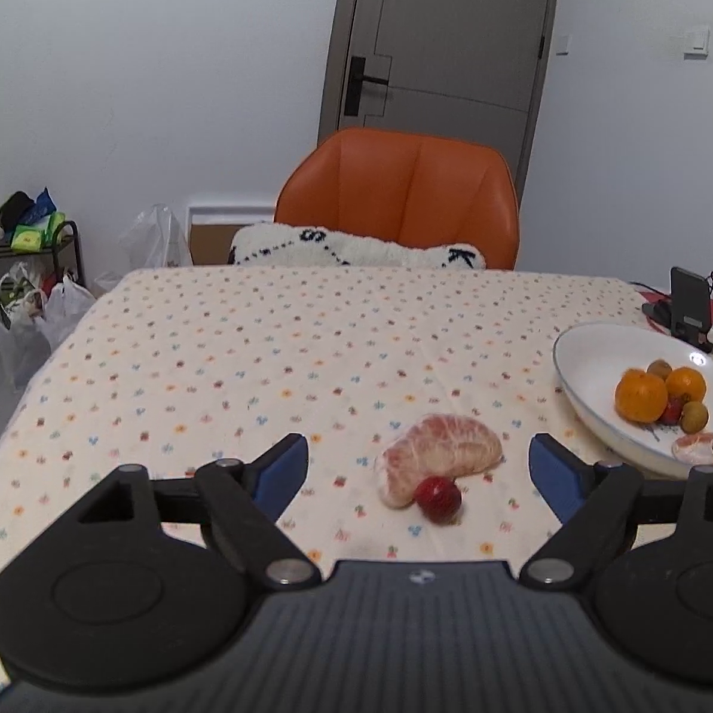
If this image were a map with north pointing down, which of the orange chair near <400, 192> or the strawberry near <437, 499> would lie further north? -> the strawberry
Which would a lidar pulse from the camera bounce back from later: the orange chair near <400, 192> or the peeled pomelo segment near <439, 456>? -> the orange chair
